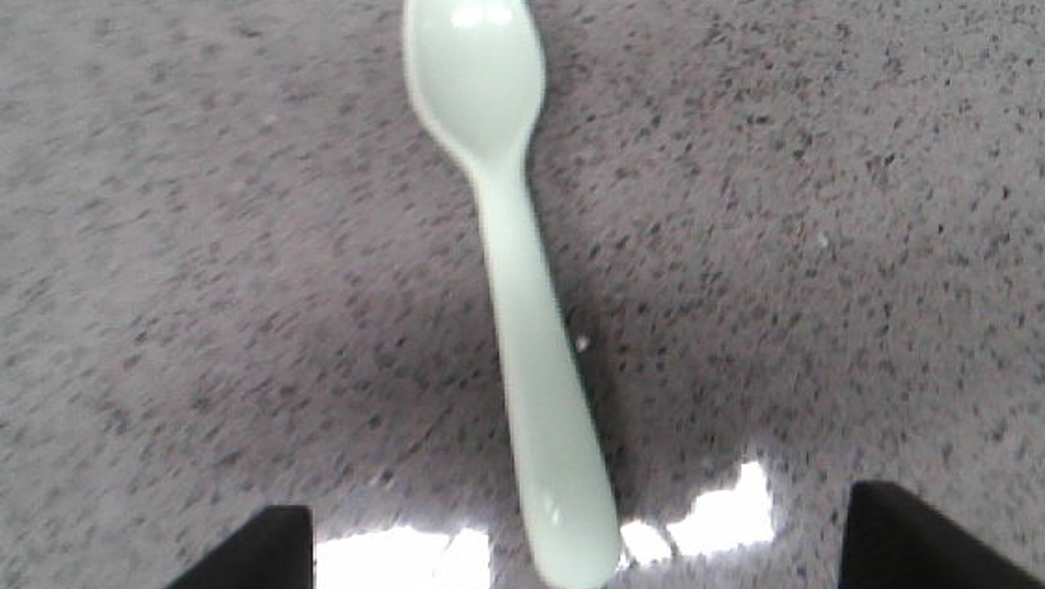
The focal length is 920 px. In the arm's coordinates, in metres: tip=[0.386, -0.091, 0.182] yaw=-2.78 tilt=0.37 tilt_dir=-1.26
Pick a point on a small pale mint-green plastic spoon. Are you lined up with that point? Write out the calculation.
Small pale mint-green plastic spoon: pixel (474, 49)
Going straight down, the gripper lands at: (558, 443)
Offset right in the picture ≈ -0.021 m
Offset up in the picture ≈ 0.094 m
Picture right, in the arm's axes = (cos(yaw), sin(yaw)) = (cos(-2.78), sin(-2.78)) = (-0.935, -0.354)
Picture up, in the arm's axes = (-sin(yaw), cos(yaw)) = (0.354, -0.935)
Move = offset right * picture right + offset up * picture up = -0.021 * (-0.935, -0.354) + 0.094 * (0.354, -0.935) = (0.053, -0.080) m
New position = tip + move = (0.386, -0.091) + (0.053, -0.080) = (0.439, -0.171) m
Length of the move = sqrt(0.053^2 + (-0.080)^2) = 0.096 m
Lined up (within 0.02 m)? 0.096 >= 0.02, so no
